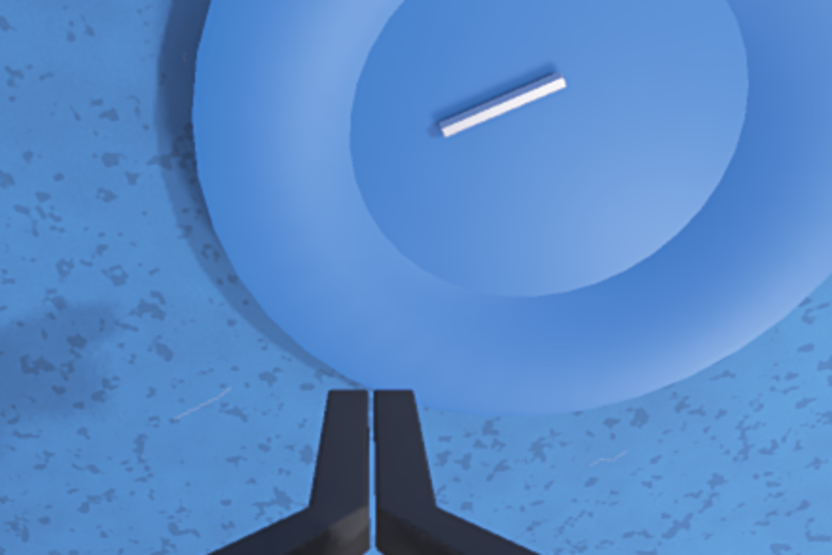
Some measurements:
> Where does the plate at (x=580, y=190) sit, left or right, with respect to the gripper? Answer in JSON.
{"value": "right"}
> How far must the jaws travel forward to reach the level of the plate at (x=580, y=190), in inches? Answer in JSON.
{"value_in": 3.4}
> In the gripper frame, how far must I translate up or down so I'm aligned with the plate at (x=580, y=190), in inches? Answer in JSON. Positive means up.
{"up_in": 0.3}
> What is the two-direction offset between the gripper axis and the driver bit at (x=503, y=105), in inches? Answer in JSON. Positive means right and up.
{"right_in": 1.4, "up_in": 1.4}
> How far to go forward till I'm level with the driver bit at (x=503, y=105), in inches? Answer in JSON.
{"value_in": 3.2}
